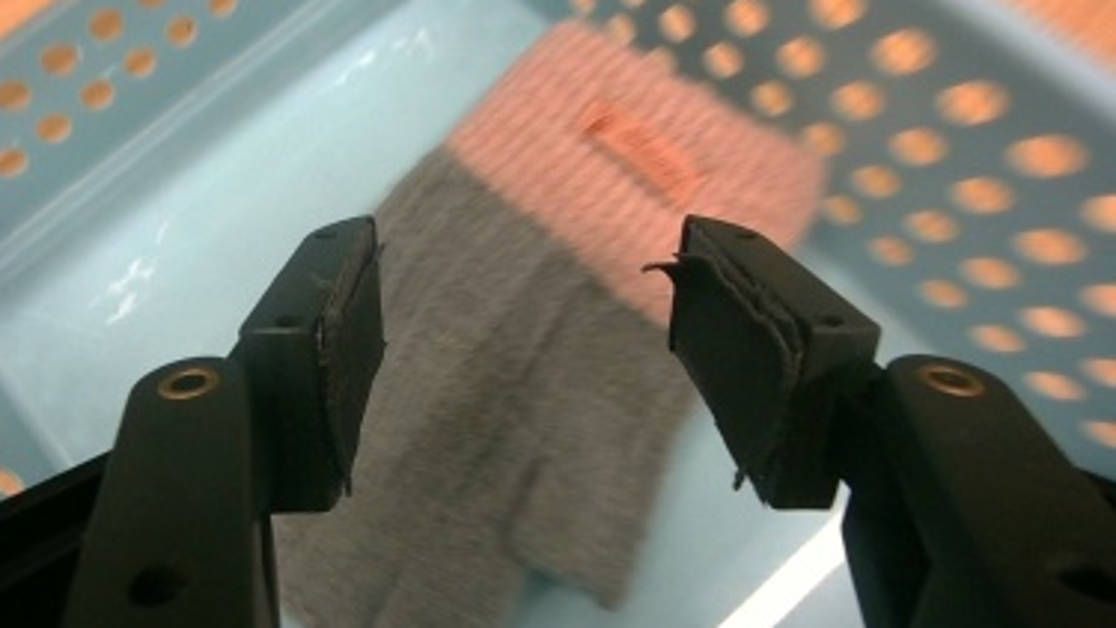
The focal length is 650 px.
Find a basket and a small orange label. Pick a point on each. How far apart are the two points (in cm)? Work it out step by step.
Basket: at (105, 168), depth: about 19.6 cm
Small orange label: at (617, 129), depth: about 15.0 cm
Gap in the image plane: about 14.6 cm
Depth gap = 19.6 - 15.0 = 4.6 cm
Straight-line distance = sqrt(gap in the image plane^2 + depth gap^2) = sqrt(14.6^2 + 4.6^2) = 15.3 cm
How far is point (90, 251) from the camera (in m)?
0.192
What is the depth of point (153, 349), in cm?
18.3
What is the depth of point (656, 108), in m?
0.150
